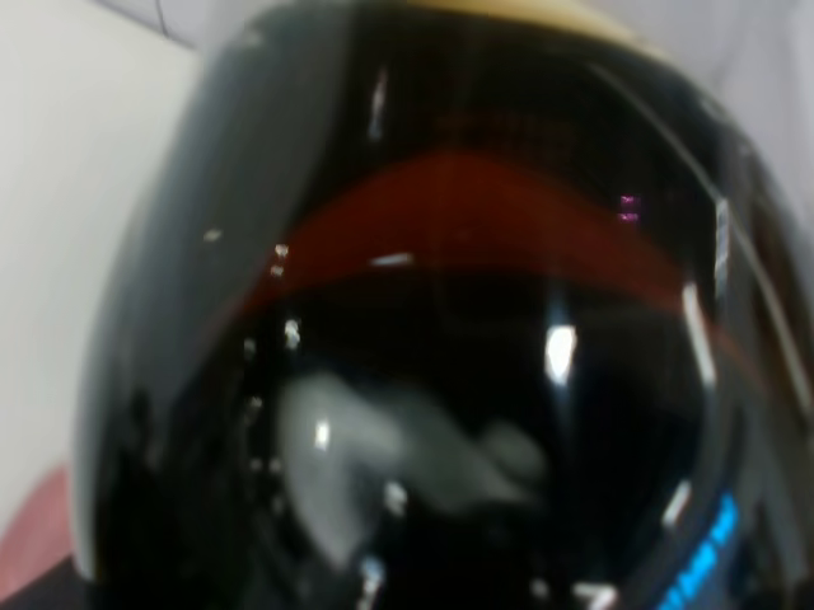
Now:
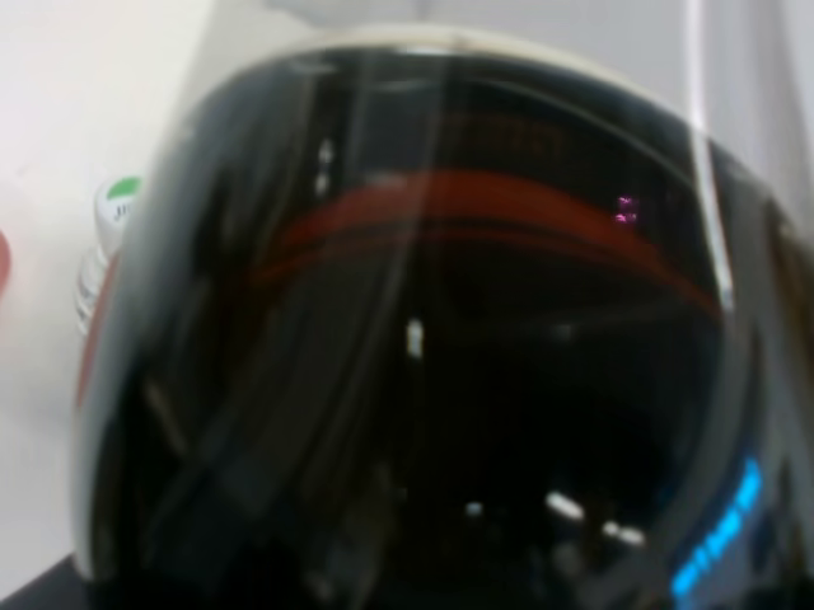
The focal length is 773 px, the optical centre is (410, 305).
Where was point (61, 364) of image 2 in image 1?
out of view
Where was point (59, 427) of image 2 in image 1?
out of view
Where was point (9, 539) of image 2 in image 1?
out of view
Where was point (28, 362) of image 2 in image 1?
out of view
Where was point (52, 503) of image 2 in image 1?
out of view
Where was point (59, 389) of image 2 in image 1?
out of view
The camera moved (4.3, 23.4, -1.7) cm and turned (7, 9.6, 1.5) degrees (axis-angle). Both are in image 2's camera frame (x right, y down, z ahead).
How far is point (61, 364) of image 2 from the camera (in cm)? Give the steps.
Match in image 1: out of view, so can't triangulate
Depth ≈ 42.9 cm
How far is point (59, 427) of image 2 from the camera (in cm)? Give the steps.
Match in image 1: out of view, so can't triangulate
Depth ≈ 41.1 cm
